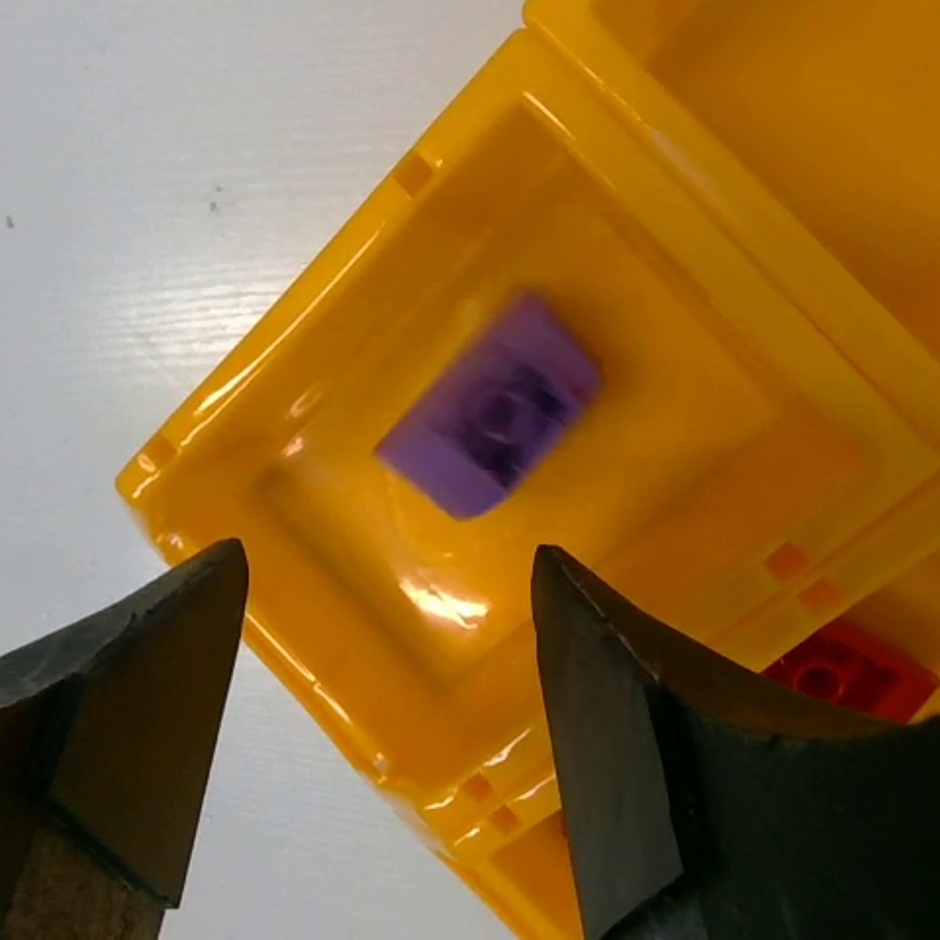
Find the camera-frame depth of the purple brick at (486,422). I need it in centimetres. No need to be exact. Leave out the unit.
21
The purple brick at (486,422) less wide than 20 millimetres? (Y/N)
N
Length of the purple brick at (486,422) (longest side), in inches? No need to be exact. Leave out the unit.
2
